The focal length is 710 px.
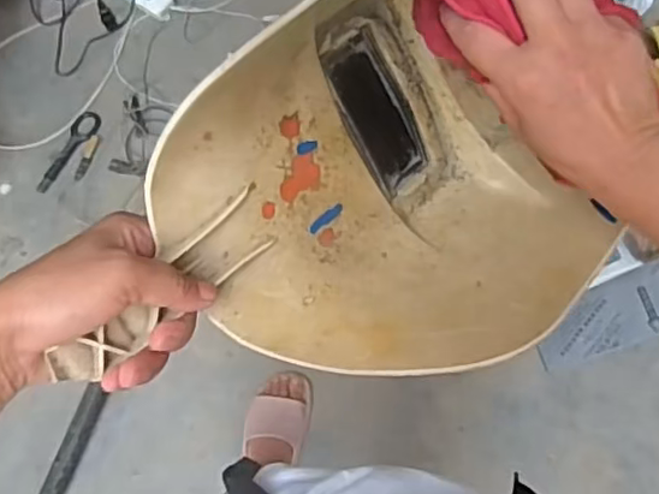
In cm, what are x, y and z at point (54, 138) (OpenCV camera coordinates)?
(-59.3, -24.0, 155.0)

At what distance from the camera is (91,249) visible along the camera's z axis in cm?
36.1

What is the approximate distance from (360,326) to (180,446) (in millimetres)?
1088

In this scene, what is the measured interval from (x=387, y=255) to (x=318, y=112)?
104mm

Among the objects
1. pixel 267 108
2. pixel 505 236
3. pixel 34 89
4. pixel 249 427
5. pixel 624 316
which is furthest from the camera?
pixel 34 89

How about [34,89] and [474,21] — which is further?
[34,89]

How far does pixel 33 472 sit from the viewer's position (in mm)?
1364

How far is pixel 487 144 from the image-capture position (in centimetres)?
50.7

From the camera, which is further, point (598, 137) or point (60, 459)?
point (60, 459)

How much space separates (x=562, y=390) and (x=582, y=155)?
109.9cm

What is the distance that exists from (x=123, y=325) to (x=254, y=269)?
0.08 m

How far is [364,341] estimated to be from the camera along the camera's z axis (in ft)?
1.40

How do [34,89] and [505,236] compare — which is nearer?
[505,236]

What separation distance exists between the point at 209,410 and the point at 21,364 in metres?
1.11

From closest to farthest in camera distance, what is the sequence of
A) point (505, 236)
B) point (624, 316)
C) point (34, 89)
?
point (505, 236) → point (624, 316) → point (34, 89)

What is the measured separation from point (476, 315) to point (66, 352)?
222 millimetres

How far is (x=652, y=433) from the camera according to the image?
139.4cm

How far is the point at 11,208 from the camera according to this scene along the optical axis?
1506 mm

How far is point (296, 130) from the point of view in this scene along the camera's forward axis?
433 millimetres

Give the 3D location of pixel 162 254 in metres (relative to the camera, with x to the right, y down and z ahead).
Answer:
(-0.089, 0.002, 0.391)

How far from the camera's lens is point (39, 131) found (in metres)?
1.56

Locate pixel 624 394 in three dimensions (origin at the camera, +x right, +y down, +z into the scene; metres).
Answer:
(0.575, 0.280, 1.408)

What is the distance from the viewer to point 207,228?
0.40 m
